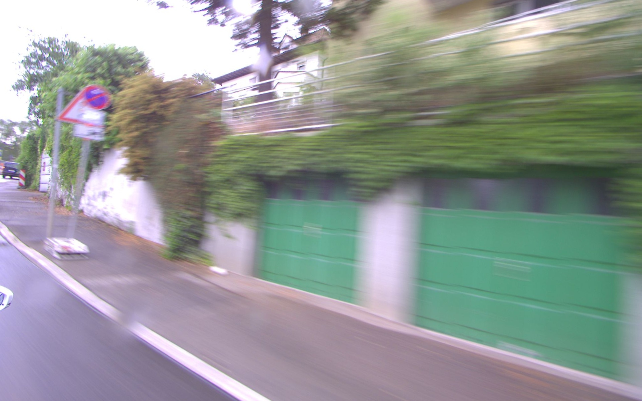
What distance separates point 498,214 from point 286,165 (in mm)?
3290

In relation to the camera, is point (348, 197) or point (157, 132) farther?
point (157, 132)

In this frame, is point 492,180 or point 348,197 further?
point 348,197

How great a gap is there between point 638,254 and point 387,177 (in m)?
2.77

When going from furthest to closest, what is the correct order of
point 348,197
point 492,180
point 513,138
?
point 348,197 > point 492,180 > point 513,138

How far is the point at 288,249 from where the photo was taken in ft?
19.6

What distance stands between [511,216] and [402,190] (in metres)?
1.37

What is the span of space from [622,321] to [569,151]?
1.79 meters

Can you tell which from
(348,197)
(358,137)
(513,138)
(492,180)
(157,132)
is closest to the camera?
(513,138)

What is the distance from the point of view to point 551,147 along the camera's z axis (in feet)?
11.7

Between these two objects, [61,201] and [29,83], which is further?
[29,83]

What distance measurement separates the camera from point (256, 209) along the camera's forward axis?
20.6ft

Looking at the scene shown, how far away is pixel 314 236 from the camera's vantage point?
18.6ft

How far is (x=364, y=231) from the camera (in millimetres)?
5107

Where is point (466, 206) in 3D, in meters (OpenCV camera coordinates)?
(1.89, -0.04, 4.33)

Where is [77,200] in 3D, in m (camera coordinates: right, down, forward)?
(-9.08, -0.32, 12.21)

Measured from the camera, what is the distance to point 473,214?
428 centimetres

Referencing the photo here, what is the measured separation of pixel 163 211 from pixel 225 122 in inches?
96.7

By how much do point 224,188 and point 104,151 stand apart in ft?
21.1

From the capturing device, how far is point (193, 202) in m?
6.89

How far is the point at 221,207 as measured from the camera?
266 inches

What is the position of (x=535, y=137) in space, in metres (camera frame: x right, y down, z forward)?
(2.35, -0.77, 3.64)

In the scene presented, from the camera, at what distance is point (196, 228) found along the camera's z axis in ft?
22.6
